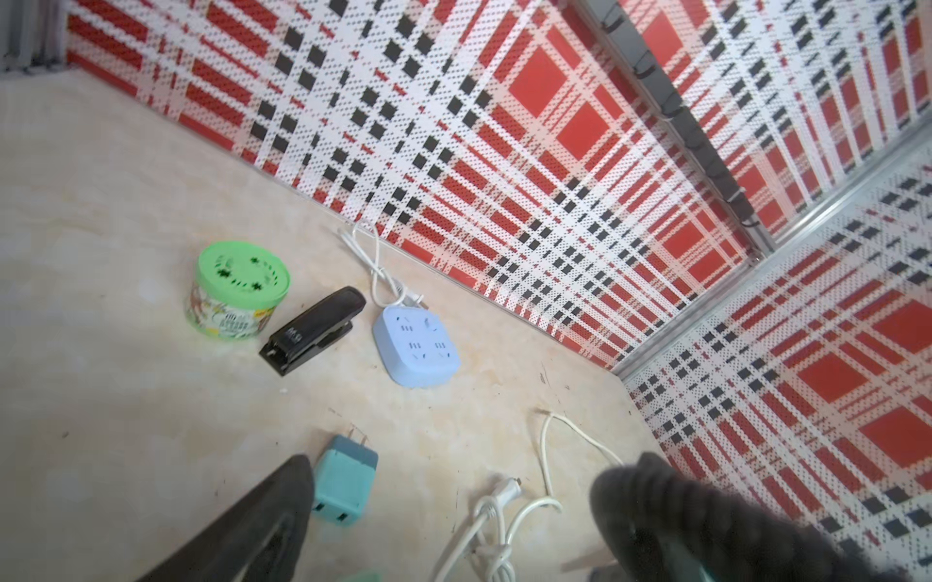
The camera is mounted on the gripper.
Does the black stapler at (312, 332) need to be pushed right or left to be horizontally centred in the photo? right
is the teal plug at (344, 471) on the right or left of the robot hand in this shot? left
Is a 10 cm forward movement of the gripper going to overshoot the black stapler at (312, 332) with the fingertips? nope
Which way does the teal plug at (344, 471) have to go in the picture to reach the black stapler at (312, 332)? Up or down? up
